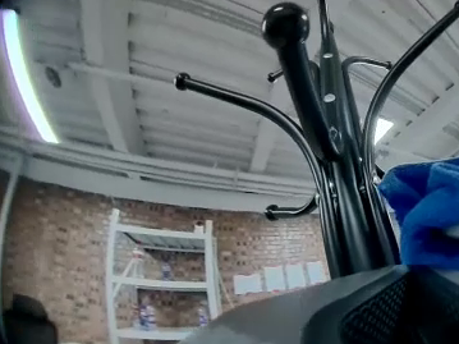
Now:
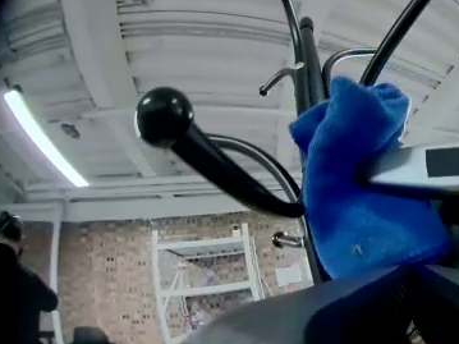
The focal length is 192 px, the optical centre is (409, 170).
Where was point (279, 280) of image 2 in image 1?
[236, 288]
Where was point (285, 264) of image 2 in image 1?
[245, 271]
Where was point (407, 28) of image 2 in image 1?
[417, 55]
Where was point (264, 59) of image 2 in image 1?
[262, 58]
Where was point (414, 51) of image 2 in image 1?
[405, 77]
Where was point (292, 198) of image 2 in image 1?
moved
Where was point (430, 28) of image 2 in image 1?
[422, 58]
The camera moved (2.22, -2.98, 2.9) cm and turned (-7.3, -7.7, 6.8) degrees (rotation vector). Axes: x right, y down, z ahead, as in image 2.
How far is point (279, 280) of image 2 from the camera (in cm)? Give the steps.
In image 1: (236, 288)
Lens distortion: too large to triangulate
Depth by eye ≈ 187.5 cm
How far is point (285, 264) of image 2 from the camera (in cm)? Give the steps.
In image 1: (245, 271)
Lens distortion: too large to triangulate
Depth by eye ≈ 201.8 cm
